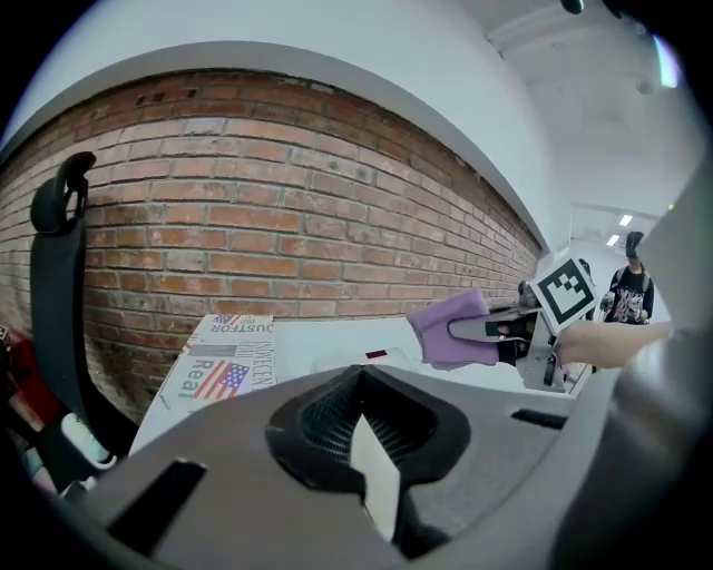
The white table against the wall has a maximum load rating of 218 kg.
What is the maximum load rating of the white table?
218 kg
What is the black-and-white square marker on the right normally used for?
It is normally used to let a camera system identify and track the position of the object to which it is attached.
Could you check which is nearer to the camera, the surface at <490, 331> or the cloth at <442, 347>?
The surface at <490, 331>
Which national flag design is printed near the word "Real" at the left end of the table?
The American flag
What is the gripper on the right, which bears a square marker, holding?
A soft purple item, resembling a cloth
Which is nearer to us in this shot, the spot at <370, 357> or the surface at <441, 274>?
The spot at <370, 357>
